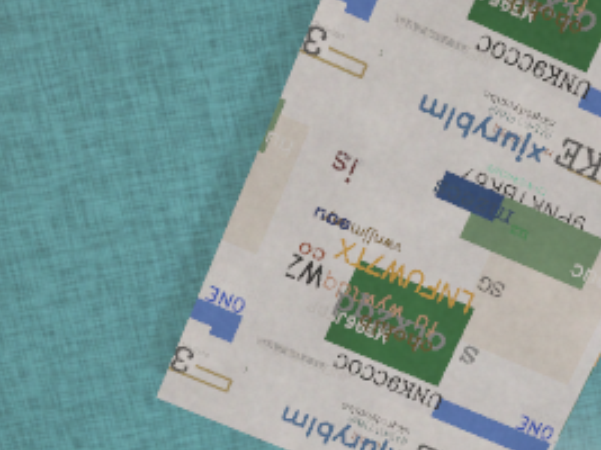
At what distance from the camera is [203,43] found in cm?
30.2

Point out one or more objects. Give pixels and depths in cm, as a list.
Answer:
- book (455, 192): 29.1 cm

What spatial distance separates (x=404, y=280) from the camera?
0.298 m

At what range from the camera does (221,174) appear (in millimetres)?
311

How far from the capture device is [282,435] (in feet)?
1.027

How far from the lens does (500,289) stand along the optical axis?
0.296 m

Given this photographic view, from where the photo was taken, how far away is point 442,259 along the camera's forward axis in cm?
29.6
